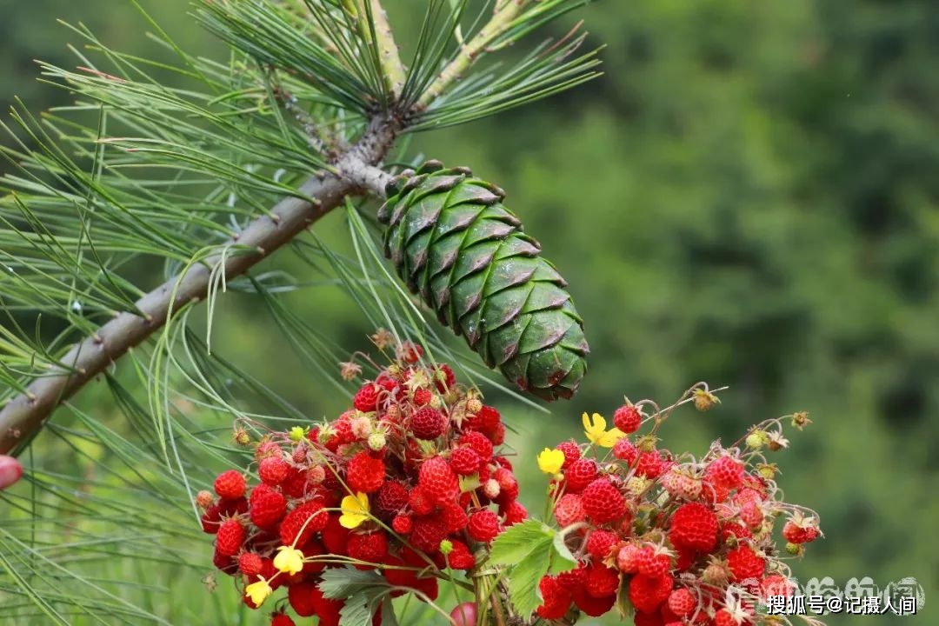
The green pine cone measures 4.6 centimeters across.
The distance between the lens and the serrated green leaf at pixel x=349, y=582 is 57.7 centimeters.
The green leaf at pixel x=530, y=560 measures 3.1 centimeters across.
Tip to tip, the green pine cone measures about 10.3 centimeters.
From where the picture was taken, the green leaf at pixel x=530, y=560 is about 55.0 centimeters away.
